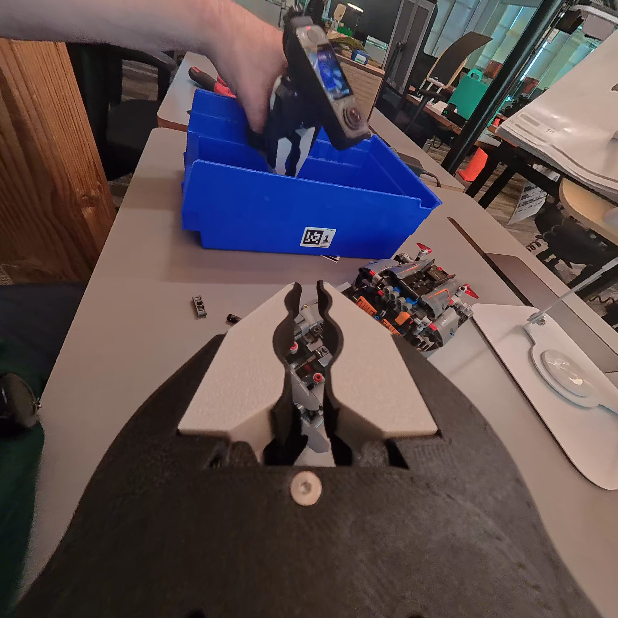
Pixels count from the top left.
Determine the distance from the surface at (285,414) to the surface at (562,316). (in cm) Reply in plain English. Just about 55.5 centimetres.
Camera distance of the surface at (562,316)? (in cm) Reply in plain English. The surface at (562,316) sits about 43.0 centimetres away.
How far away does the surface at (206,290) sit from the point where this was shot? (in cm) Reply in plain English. The camera is 26.6 centimetres from the surface at (206,290).
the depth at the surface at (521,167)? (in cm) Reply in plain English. I'd estimate 167.4 centimetres.
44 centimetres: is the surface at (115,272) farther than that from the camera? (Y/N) N.
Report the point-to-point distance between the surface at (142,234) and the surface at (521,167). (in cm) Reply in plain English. 224.4 centimetres or so.
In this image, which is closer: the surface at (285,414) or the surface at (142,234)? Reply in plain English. Going with the surface at (285,414).
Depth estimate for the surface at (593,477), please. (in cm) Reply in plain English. 24.5 centimetres from the camera.
